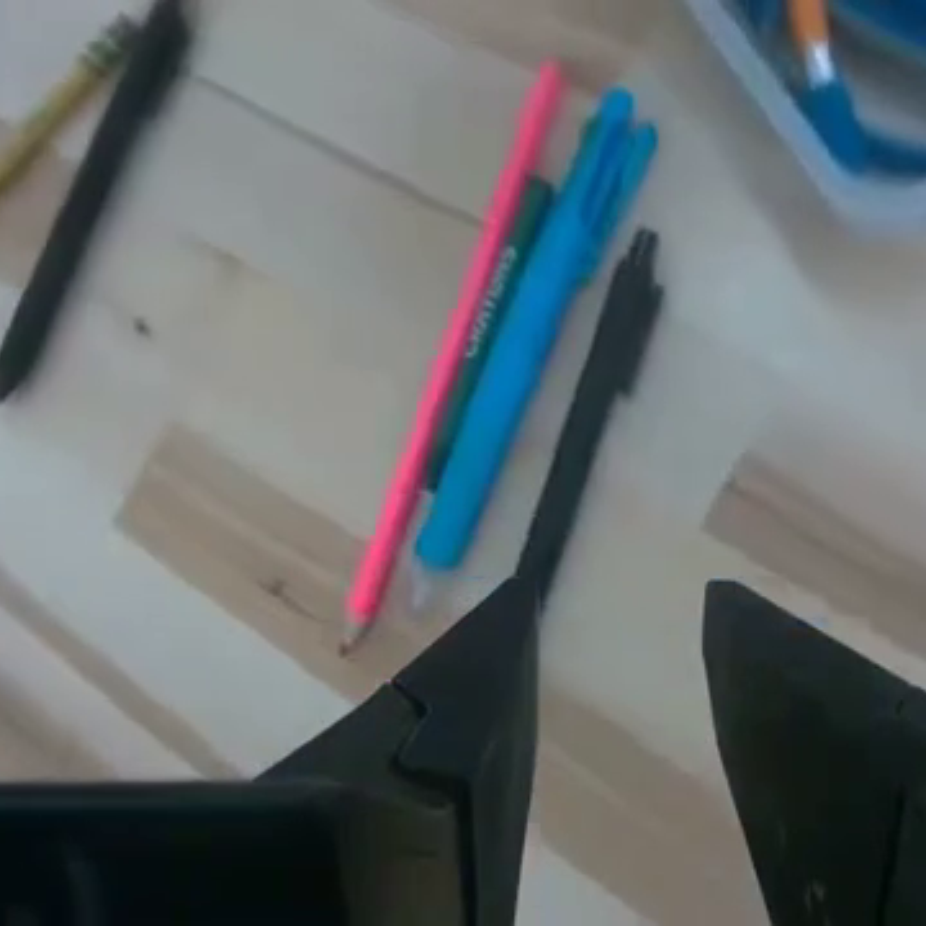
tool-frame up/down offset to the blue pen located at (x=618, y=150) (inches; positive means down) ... -2.2
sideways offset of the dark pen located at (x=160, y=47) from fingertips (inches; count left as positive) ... 5.1
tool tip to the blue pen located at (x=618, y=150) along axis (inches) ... 5.4
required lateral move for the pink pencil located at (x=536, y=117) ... left
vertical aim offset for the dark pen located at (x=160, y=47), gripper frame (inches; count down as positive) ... -3.4
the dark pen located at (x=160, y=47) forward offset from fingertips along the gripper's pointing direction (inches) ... 7.5
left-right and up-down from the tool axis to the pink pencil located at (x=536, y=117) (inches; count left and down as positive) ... [0.5, -2.6]
